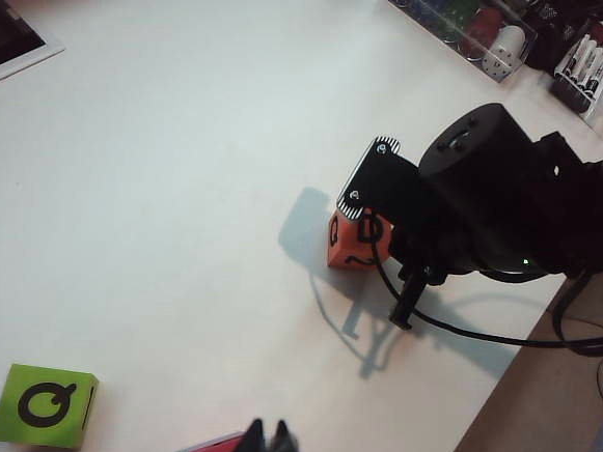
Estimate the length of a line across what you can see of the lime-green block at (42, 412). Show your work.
Actual span: about 4.9 cm
Edge pixels: (38, 444), (48, 368)
Span in pixels = sqrt((48 - 38)^2 + (444 - 368)^2) = 77 px
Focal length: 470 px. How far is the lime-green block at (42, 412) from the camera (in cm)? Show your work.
Depth = focal length * actual span / span in pixels = 470 * 4.9 / 77 = 29.9 cm
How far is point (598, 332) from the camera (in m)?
1.587
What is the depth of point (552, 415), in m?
1.421
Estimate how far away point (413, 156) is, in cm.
56.6
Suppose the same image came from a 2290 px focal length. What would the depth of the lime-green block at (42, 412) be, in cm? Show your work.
Depth = focal length * actual span / span in pixels = 2290 * 4.9 / 77 = 145.7 cm
